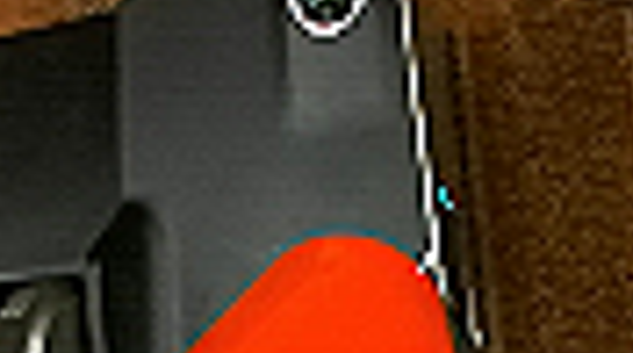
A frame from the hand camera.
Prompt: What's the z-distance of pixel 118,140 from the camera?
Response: about 497 mm

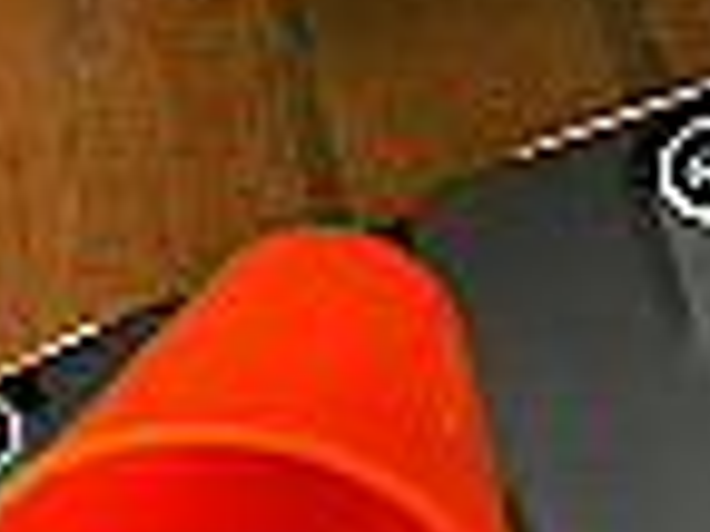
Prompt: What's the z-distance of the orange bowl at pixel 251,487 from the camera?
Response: about 167 mm

